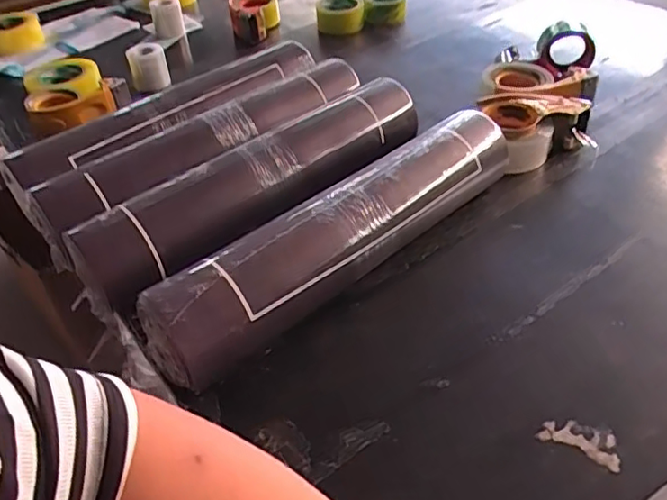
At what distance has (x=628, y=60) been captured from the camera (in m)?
1.092

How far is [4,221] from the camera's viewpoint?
1318mm

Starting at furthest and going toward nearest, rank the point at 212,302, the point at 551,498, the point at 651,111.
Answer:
1. the point at 651,111
2. the point at 212,302
3. the point at 551,498

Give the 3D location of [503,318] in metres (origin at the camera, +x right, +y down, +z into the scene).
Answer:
(0.178, 0.071, 0.631)

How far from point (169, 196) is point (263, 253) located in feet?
0.505

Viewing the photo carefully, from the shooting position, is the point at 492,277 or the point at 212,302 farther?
the point at 492,277

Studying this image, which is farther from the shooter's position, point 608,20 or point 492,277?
point 608,20

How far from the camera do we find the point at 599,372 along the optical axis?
23.14 inches

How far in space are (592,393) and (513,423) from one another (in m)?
0.087

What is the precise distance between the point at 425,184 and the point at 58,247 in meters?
0.431

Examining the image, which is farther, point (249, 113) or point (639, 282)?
point (249, 113)

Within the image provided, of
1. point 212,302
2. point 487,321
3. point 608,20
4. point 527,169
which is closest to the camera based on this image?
point 212,302

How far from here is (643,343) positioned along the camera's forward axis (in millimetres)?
610

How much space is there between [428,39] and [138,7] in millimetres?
588

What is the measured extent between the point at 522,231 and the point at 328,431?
35.8 cm

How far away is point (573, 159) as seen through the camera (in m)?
0.852

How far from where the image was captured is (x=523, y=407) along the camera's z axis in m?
0.556

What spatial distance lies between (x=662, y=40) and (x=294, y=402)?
1.049 metres

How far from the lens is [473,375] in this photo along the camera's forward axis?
1.924 feet

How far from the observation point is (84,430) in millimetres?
300

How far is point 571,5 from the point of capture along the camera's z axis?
48.05 inches

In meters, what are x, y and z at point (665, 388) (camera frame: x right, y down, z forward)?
(0.310, 0.130, 0.569)

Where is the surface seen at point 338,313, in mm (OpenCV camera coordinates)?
(6, 68, 650)
